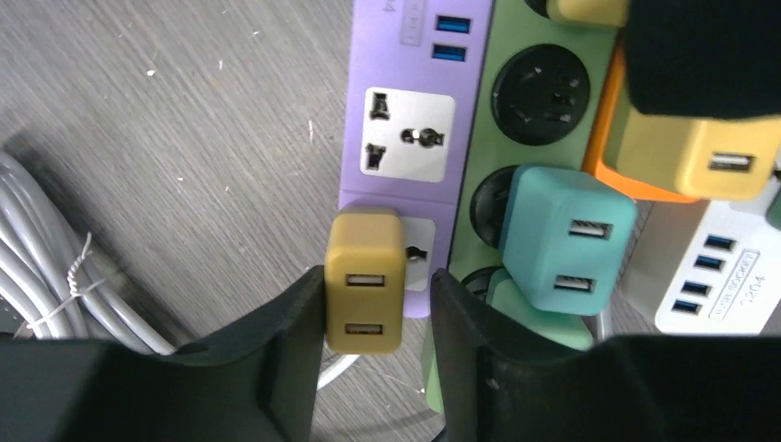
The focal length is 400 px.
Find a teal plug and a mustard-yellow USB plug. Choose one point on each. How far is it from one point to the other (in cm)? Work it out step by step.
Teal plug: pixel (566, 239), depth ≈ 11.7 cm
Mustard-yellow USB plug: pixel (364, 295), depth ≈ 12.6 cm
Offset across the image ≈ 6.3 cm
Depth offset = 12.6 - 11.7 = 0.9 cm
Total distance = √(offset across the image² + depth offset²) = √(6.3² + 0.9²) = 6.4 cm
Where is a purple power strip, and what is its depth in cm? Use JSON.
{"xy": [405, 138], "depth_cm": 15.5}
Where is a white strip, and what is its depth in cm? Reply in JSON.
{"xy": [718, 276], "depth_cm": 16.8}
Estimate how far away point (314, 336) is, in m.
0.115
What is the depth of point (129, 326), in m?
0.201
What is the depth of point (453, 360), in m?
0.092
